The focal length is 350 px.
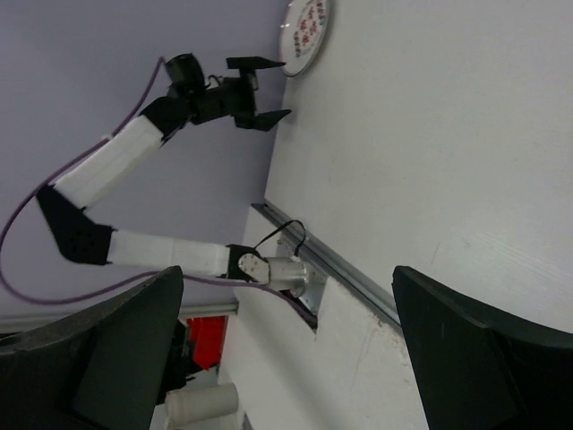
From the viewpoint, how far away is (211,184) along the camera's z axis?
88.0cm

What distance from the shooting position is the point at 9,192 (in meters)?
0.70

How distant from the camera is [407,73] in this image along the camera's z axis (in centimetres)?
49.3

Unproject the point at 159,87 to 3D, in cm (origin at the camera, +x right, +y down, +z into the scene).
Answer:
(-28.2, -27.9, 75.1)

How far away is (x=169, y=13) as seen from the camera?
71.3 centimetres

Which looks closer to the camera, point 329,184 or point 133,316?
point 133,316

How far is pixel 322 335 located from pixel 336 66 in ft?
1.61

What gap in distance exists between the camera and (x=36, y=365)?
63 millimetres

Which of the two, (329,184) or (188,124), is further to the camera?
(188,124)

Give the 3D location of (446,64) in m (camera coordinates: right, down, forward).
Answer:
(0.195, -0.192, 0.438)

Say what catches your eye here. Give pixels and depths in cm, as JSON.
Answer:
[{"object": "plate", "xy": [306, 27], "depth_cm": 73.8}]

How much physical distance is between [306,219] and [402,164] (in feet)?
0.86

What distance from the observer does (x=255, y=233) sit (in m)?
0.91

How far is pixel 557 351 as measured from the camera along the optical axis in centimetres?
5.8

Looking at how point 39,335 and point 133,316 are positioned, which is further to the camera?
point 133,316

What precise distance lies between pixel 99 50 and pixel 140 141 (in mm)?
294

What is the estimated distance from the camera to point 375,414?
51.1 cm

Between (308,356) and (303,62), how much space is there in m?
0.59
